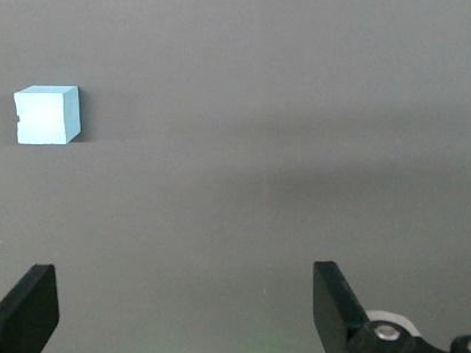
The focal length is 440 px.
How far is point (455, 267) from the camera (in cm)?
64.0
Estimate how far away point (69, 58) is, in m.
0.56
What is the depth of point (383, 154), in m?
0.60
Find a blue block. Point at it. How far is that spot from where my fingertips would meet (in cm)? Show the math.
Where the fingertips would meet: pixel (187, 291), depth: about 16.4 cm
Blue block: pixel (48, 109), depth: about 51.4 cm
Forward = object depth - fingertip depth = 51.4 - 16.4 = 35.0 cm
Right of the fingertips: about -18.5 cm
Down from the fingertips: about -8.1 cm
Total distance = sqrt(forward^2 + right^2 + down^2) = sqrt(35.0^2 + (-18.5)^2 + (-8.1)^2) = 40.4 cm
